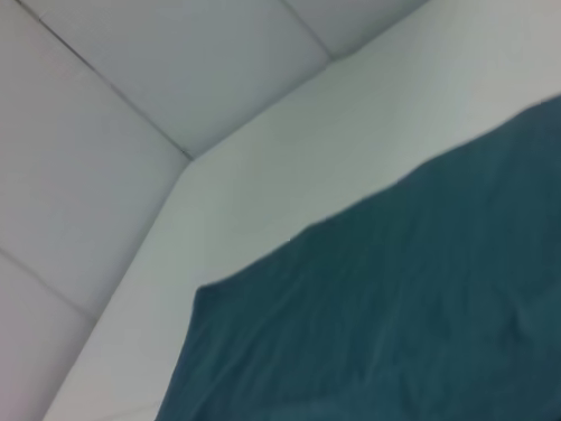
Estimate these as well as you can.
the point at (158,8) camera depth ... 1069 mm
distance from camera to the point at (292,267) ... 687 mm
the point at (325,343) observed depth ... 553 mm
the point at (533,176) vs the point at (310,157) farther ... the point at (310,157)
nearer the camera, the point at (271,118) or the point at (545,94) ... the point at (545,94)
